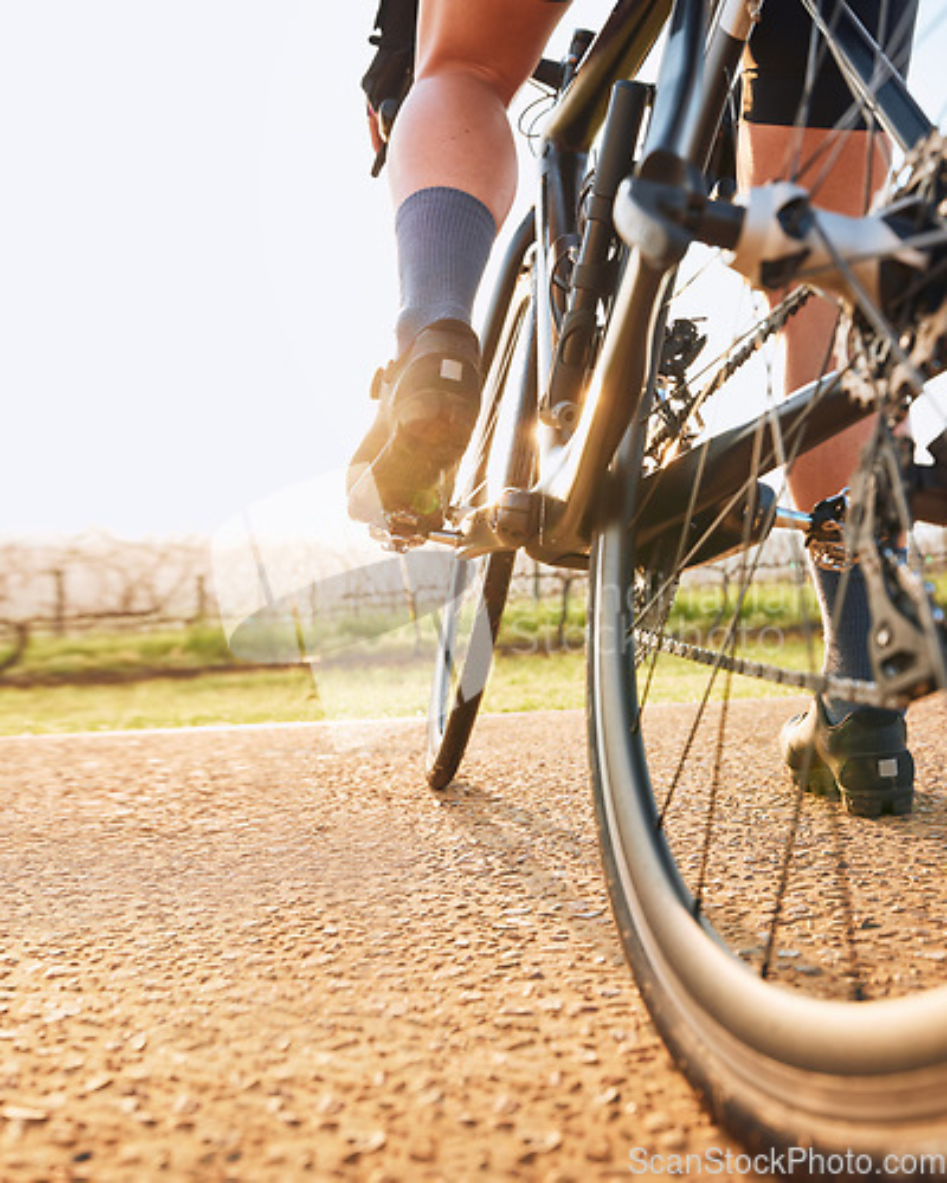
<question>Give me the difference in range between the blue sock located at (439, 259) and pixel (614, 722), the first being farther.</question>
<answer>The distance from the camera to the blue sock located at (439, 259) minus the distance to pixel (614, 722) comes out to 31 cm.</answer>
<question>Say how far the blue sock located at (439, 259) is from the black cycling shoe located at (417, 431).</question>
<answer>The blue sock located at (439, 259) and the black cycling shoe located at (417, 431) sit about 19 cm from each other.</answer>
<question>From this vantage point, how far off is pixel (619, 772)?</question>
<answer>Pixel (619, 772) appears at a camera distance of 92 cm.</answer>
